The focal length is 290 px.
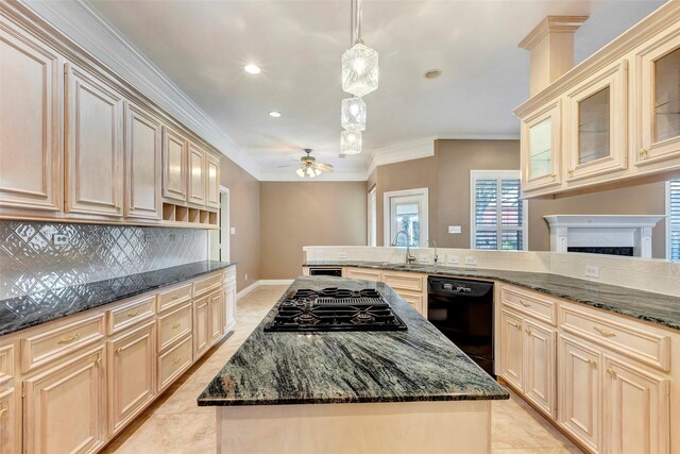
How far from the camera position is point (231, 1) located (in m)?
1.90

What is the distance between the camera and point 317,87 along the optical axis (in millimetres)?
3047

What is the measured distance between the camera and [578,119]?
194 centimetres

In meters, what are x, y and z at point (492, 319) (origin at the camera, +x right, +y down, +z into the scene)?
(1.30, 0.79, 2.43)

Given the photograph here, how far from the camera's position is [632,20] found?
2.11 meters

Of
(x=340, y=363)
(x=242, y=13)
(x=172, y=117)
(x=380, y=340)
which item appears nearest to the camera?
(x=340, y=363)

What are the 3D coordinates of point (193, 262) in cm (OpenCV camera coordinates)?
(-191, 46, 373)

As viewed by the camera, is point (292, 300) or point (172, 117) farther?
point (172, 117)

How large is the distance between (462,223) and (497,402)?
9.06ft

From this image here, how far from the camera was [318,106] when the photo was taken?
3512 millimetres

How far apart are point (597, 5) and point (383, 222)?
388 cm

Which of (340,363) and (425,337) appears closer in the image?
(340,363)

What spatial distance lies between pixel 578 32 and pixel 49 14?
3.71 meters

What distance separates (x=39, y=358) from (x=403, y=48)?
3.02m

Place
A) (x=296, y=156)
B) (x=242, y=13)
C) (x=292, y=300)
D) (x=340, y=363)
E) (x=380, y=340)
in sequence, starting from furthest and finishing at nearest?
(x=296, y=156) > (x=242, y=13) > (x=292, y=300) > (x=380, y=340) > (x=340, y=363)

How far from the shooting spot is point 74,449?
145cm

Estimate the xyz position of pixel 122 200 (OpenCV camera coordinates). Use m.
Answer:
(-1.54, -0.19, 2.02)

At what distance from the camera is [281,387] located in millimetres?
743

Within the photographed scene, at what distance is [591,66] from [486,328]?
2016mm

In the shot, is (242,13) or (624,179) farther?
(242,13)

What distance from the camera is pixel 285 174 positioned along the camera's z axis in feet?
22.7

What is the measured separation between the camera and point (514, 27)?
216 cm

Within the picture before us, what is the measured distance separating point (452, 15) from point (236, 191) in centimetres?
434
